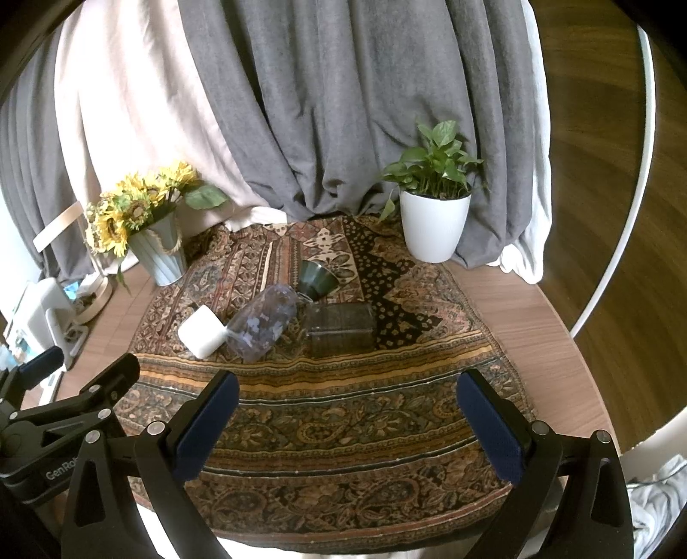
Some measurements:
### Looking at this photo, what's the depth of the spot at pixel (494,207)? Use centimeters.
40.5 cm.

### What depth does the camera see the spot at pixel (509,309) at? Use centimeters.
41.8 cm.

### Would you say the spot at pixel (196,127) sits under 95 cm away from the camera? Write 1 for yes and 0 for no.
1

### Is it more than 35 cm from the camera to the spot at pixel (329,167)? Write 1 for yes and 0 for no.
1

